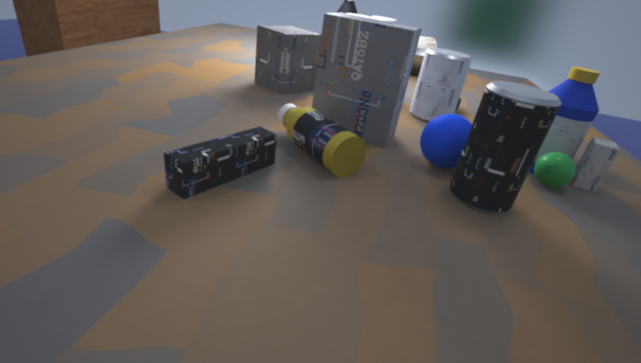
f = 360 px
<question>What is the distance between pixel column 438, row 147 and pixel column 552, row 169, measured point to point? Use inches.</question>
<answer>5.5 in</answer>
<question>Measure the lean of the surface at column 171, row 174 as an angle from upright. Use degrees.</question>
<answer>0 degrees</answer>
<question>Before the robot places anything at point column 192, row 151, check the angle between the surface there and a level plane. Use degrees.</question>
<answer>0 degrees</answer>
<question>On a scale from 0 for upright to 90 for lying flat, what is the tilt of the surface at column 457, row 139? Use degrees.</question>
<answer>26 degrees</answer>
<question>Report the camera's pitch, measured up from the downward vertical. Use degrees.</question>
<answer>61 degrees</answer>
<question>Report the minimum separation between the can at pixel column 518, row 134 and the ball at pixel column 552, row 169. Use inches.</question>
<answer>2.9 in</answer>
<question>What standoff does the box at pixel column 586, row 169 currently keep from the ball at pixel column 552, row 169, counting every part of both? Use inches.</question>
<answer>0.7 in</answer>
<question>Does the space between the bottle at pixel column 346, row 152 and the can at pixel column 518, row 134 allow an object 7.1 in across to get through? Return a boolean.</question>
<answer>false</answer>
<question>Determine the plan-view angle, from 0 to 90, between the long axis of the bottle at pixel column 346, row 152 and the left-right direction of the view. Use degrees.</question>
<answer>55 degrees</answer>
